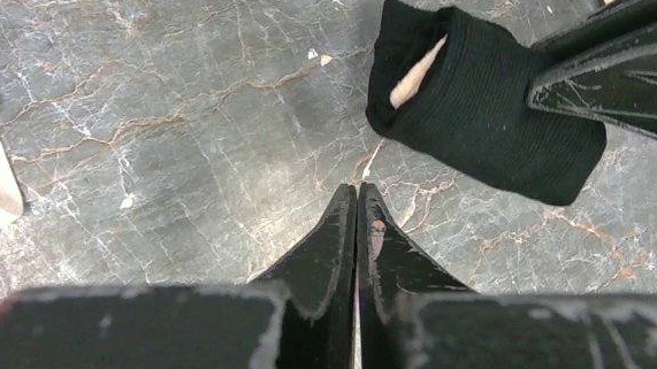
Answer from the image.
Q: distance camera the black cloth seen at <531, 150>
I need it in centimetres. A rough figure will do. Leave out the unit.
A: 20
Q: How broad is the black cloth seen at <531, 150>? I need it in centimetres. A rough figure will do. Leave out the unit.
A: 6
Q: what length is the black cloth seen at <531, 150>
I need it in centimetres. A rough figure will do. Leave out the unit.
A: 10
